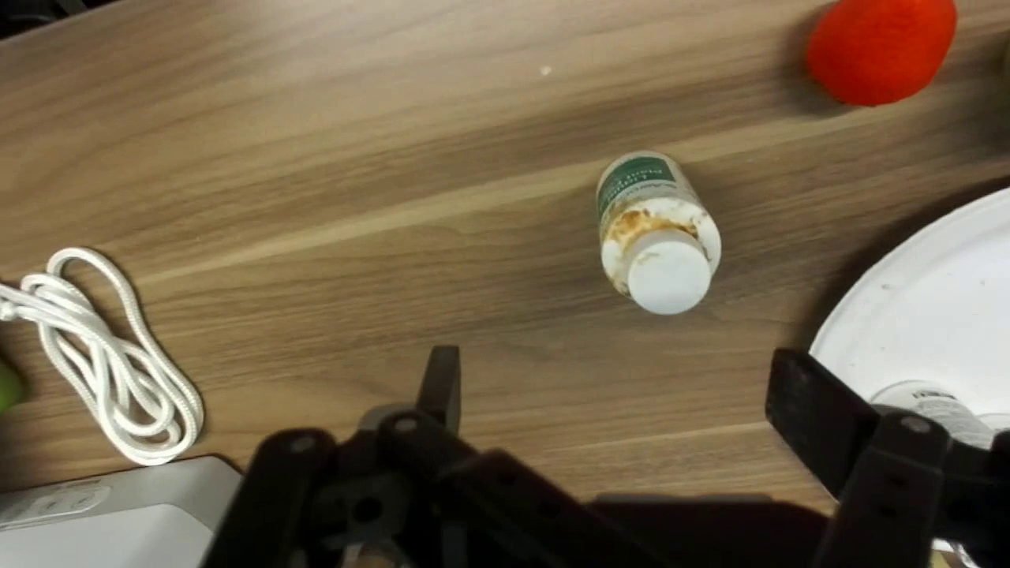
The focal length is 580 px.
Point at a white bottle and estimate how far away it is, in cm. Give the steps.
Pixel: (660, 243)
Opposite edges: (603, 265), (701, 204)
Size in the image = sqrt((701 - 603)^2 + (265 - 204)^2) = 115 px
Actual size: about 3.9 cm
Depth = focal length * actual size / size in the image = 580 * 3.9 / 115 = 19.7 cm
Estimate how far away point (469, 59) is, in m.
0.25
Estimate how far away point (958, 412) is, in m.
0.28
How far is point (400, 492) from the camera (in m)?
0.11
